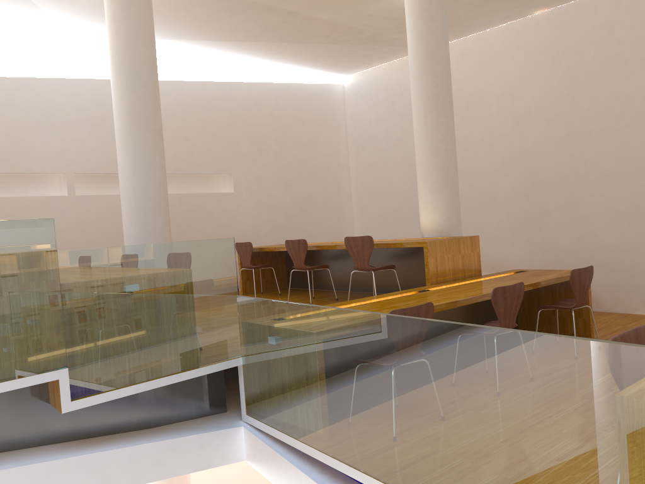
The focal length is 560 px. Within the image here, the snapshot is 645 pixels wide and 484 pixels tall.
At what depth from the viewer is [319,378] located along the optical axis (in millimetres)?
2873

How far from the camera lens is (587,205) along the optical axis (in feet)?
20.6

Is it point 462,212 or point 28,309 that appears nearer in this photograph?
point 28,309

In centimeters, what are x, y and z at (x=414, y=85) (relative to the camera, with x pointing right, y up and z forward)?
(96, 163, 583)

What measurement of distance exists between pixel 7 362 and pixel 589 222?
581cm

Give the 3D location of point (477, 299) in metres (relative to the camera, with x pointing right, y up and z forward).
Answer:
(1.10, -0.41, 3.97)

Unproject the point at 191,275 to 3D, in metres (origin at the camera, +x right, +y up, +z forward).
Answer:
(-0.79, -0.20, 3.37)

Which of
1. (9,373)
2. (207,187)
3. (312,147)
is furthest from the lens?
(312,147)

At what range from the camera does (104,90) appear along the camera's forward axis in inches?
265

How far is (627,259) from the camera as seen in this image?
599 centimetres

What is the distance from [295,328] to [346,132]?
6.60m

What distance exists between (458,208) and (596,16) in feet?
8.54

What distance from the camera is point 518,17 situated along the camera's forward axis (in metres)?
6.69

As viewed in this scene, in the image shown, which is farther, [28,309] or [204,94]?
[204,94]

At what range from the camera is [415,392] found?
2.30m

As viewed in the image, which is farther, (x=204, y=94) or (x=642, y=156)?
(x=204, y=94)

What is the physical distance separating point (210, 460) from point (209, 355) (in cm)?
63

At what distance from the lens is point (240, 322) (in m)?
3.58

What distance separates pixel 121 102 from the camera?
5.04 m

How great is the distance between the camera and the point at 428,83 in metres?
5.72

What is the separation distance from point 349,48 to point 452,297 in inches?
186

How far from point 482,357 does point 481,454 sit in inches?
14.2

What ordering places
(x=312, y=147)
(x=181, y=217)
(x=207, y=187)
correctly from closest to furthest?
(x=181, y=217) → (x=207, y=187) → (x=312, y=147)
